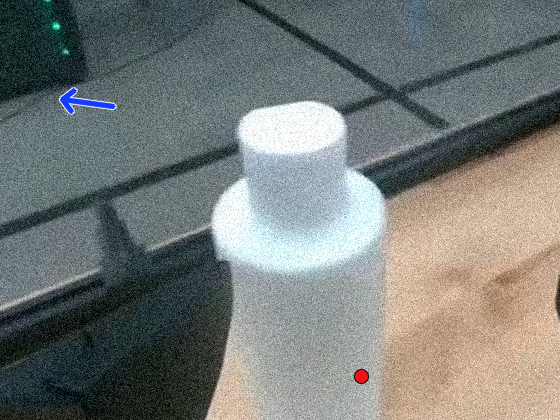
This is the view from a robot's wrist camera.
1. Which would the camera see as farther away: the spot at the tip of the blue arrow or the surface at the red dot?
the spot at the tip of the blue arrow
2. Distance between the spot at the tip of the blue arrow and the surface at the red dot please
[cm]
roughly 258.8 centimeters
